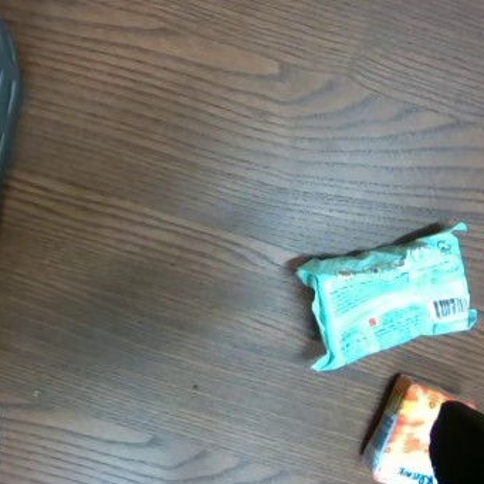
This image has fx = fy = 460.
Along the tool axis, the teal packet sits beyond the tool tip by 7.8 in.
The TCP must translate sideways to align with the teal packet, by 4.8 in to the right.
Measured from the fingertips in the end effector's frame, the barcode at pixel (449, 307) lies 6.4 in to the right, 3.9 in down and 7.9 in forward.
